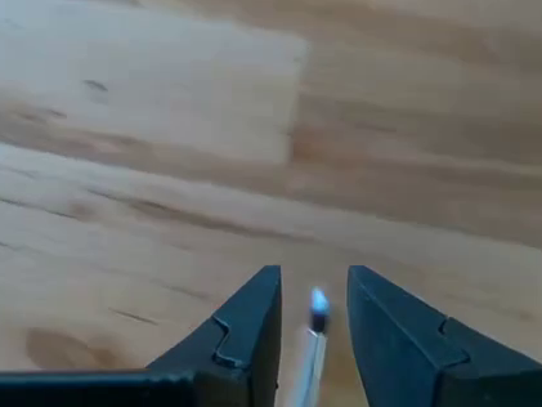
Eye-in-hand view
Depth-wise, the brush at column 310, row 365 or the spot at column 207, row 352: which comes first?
The spot at column 207, row 352

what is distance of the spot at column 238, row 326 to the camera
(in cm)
7.1 cm

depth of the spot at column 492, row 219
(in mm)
112 mm

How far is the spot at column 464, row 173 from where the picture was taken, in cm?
11.1 cm

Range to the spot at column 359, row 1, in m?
0.108 m

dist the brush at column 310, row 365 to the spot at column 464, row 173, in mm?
71 mm

